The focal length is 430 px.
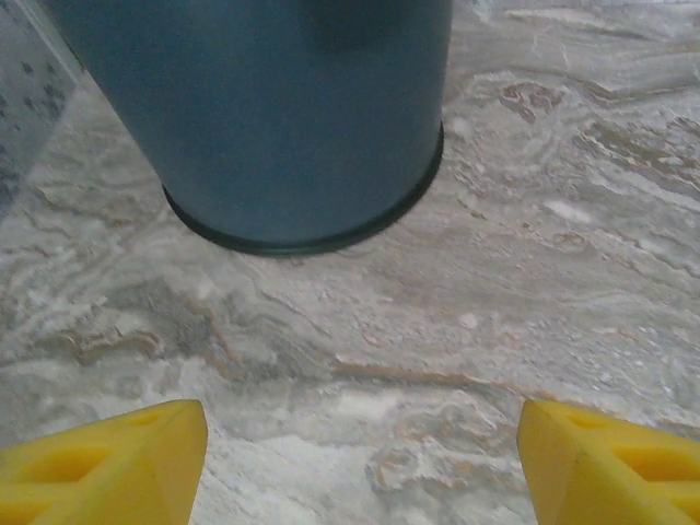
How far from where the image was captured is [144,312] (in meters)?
0.289

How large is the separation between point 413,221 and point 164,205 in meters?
0.194

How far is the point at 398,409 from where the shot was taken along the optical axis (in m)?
0.246

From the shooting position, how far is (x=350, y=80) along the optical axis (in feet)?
0.668

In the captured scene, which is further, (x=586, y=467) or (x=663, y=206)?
(x=663, y=206)

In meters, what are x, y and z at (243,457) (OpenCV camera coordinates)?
(-0.063, 0.109, 0.239)

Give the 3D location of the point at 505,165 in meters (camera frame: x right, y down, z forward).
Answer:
(0.116, -0.075, 0.330)

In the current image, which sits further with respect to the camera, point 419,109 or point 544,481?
point 419,109

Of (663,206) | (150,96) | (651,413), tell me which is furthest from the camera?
(663,206)

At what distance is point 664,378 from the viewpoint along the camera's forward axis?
9.60 inches

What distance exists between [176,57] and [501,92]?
285 millimetres

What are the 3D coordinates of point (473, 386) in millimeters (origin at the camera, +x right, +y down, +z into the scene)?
(69, 72, 250)

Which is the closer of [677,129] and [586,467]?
[586,467]

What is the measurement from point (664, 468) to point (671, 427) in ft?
0.699

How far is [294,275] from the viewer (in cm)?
29.5

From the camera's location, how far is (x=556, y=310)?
0.269 metres

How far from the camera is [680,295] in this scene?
0.268m

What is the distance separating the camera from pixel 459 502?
221mm

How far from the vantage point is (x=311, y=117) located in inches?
8.33

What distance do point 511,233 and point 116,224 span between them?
295 mm

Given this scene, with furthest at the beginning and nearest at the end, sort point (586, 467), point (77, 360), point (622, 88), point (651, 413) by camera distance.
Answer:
point (622, 88) → point (77, 360) → point (651, 413) → point (586, 467)

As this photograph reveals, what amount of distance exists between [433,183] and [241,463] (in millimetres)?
230

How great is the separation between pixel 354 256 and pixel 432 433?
0.409 feet
